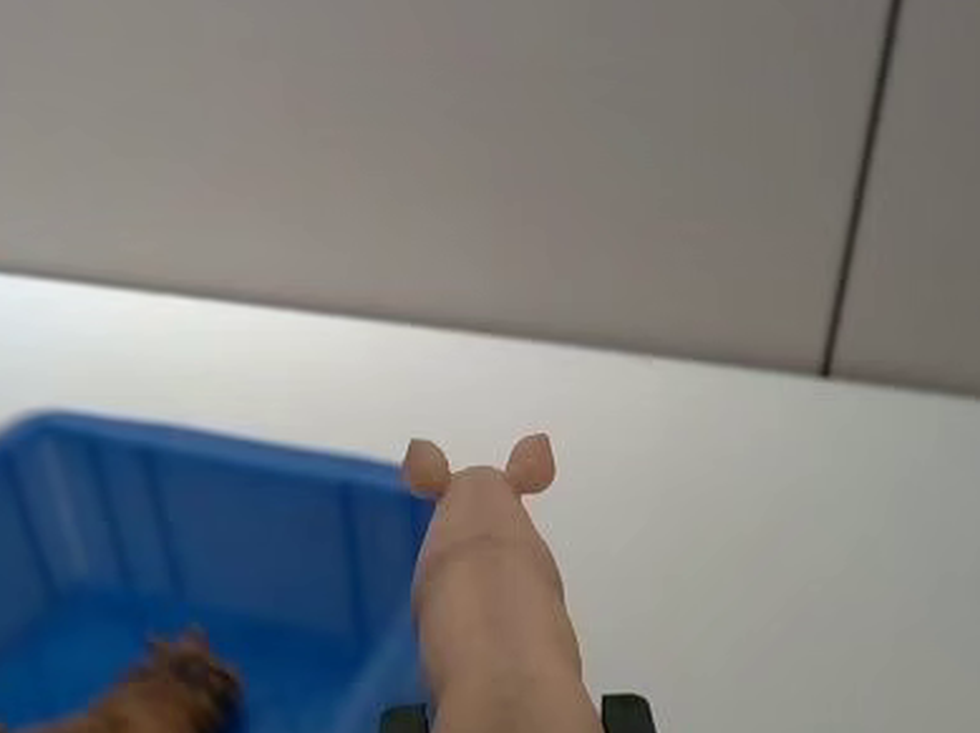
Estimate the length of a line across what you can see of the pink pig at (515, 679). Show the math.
Physical span ~ 2.6 cm
Edges: (429, 689), (582, 673)
Span in pixels = sqrt((582 - 429)**2 + (689 - 673)**2) = 154 px
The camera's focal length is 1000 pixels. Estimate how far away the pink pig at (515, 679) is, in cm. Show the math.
Depth = focal length * physical span / span in pixels = 1000 * 2.6 / 154 = 16.9 cm
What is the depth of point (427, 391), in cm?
51.8
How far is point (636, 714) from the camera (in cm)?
16.7
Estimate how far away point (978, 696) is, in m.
0.335
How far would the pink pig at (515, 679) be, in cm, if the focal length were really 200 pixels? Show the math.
Depth = focal length * physical span / span in pixels = 200 * 2.6 / 154 = 3.4 cm
